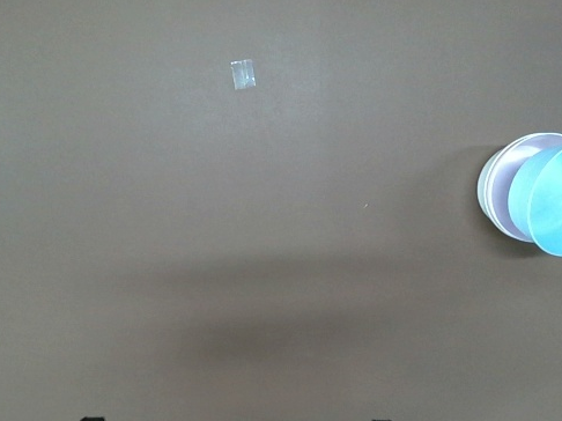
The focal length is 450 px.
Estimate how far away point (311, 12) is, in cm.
49.6
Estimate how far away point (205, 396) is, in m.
0.598
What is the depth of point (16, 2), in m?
0.493
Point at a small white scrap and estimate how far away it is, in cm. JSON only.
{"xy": [243, 69], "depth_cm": 50.8}
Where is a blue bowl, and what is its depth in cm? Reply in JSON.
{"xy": [556, 190], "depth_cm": 49.5}
